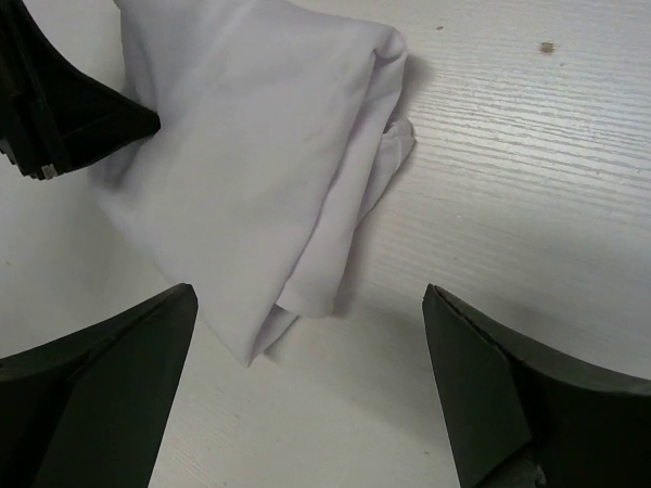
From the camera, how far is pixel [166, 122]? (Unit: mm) 324
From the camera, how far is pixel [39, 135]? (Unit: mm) 248
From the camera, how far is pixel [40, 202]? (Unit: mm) 416
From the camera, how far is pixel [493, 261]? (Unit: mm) 227
